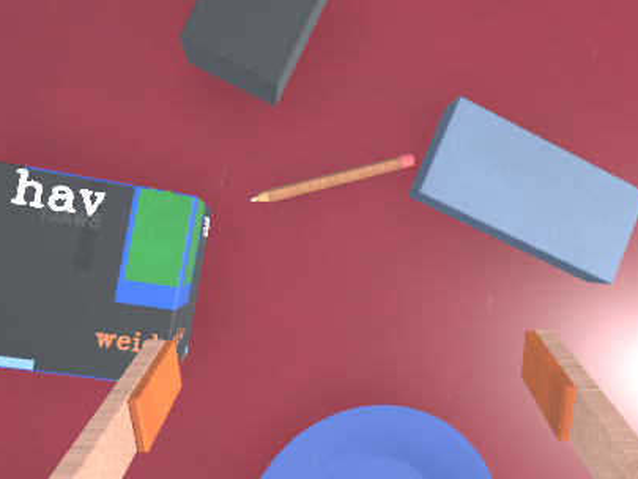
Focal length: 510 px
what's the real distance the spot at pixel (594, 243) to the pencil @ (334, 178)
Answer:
Approx. 6.2 inches.
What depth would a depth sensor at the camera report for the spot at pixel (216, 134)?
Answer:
Approx. 11.4 inches.
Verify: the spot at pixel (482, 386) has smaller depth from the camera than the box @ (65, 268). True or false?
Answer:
False.
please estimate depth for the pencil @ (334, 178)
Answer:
Approx. 11.4 inches.
